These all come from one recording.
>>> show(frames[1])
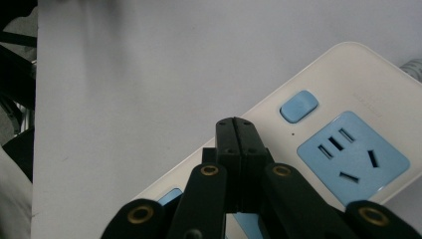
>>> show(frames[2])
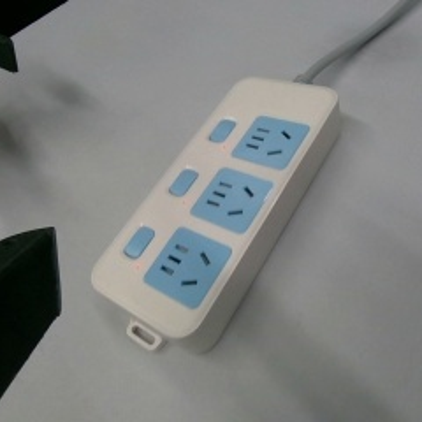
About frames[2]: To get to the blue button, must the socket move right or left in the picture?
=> Left.
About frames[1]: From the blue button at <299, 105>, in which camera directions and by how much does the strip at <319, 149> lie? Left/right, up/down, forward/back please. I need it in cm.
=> Right: 1 cm, down: 2 cm, back: 1 cm.
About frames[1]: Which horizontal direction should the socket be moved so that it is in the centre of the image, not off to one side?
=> Left.
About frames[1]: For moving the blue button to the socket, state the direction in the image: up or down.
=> Down.
